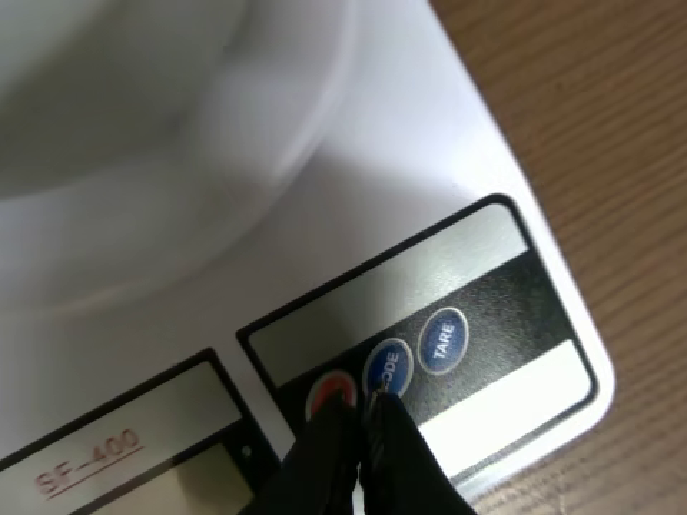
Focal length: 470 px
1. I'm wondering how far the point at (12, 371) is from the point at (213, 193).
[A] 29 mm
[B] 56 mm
[B]
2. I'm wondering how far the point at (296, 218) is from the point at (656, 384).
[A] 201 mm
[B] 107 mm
[B]
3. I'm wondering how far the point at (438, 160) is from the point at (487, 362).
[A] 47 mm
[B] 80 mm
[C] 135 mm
[A]
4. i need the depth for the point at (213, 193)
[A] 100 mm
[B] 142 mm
[A]
